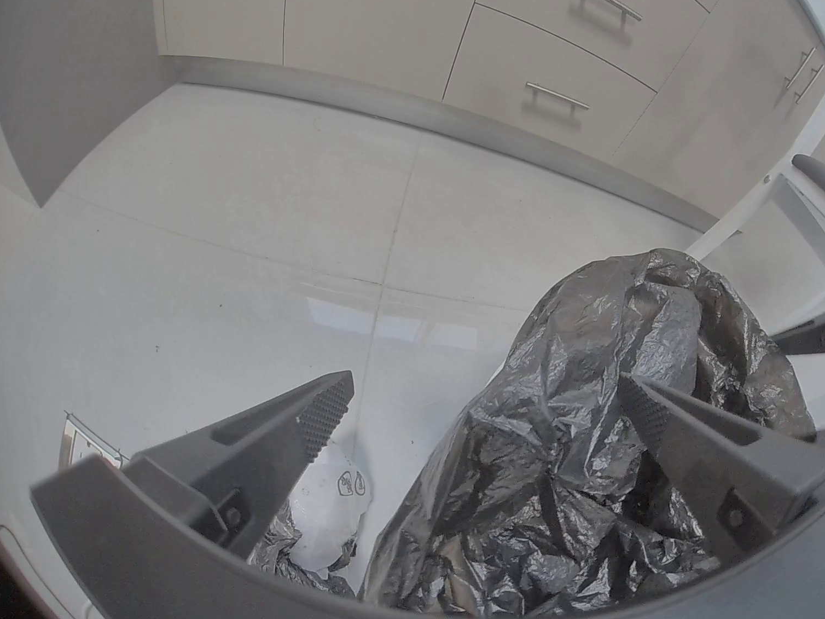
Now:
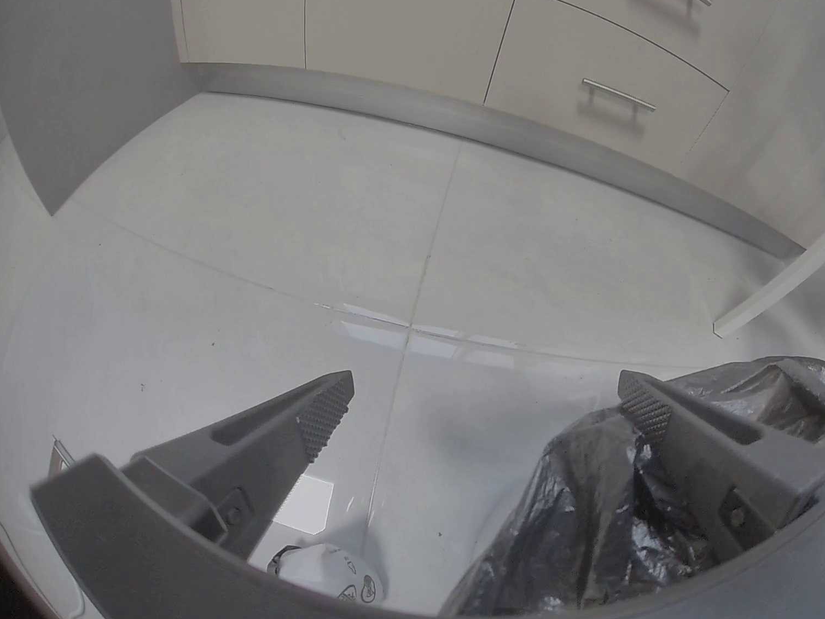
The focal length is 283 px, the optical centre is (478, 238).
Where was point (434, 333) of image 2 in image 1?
[401, 288]
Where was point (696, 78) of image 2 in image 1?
[627, 81]
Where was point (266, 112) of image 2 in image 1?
[244, 104]
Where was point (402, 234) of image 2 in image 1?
[373, 212]
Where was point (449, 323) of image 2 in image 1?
[414, 281]
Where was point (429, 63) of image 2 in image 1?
[395, 65]
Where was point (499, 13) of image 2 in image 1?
[457, 25]
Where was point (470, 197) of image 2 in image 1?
[429, 181]
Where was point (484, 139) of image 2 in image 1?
[442, 130]
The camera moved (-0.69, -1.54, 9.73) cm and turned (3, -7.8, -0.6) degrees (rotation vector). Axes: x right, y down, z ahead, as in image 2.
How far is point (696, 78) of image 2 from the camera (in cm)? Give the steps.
In image 1: (627, 81)
Lens distortion: too large to triangulate
Estimated depth: about 41.0 cm
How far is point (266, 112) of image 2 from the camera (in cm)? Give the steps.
In image 1: (244, 104)
Lens distortion: too large to triangulate
Estimated depth: about 53.0 cm
